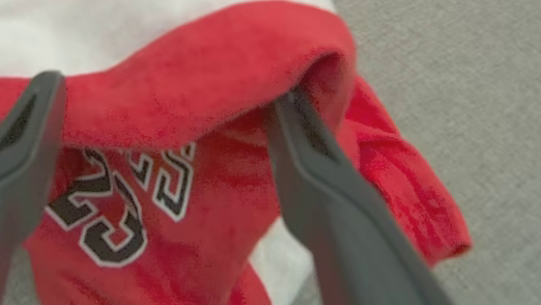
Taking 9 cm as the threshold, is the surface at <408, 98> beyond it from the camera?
Yes.
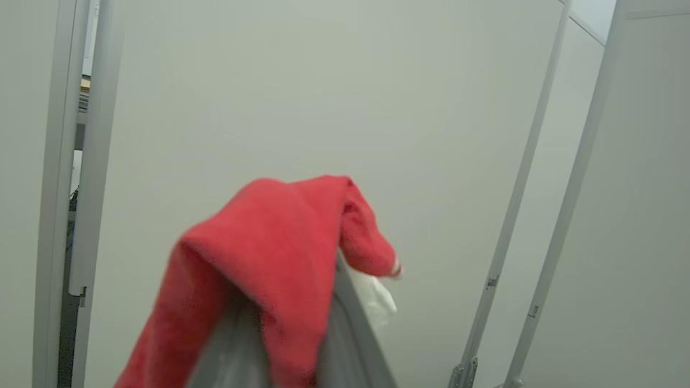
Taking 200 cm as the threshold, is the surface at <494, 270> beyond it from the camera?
No.
